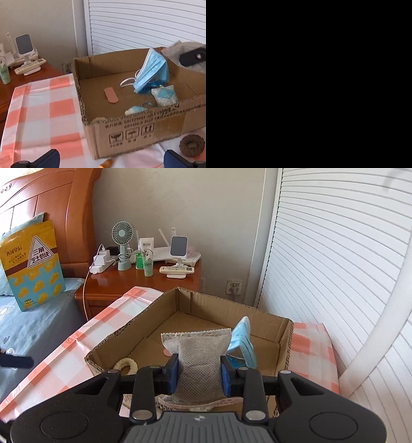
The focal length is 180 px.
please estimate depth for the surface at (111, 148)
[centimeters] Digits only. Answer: 25.3
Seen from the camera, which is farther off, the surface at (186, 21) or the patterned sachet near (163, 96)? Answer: surface at (186, 21)
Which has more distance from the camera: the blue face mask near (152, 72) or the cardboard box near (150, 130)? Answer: blue face mask
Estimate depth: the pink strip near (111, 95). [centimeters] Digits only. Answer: 38.3
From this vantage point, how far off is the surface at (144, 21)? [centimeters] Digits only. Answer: 70.4
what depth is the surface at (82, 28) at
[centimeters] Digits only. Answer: 106.1
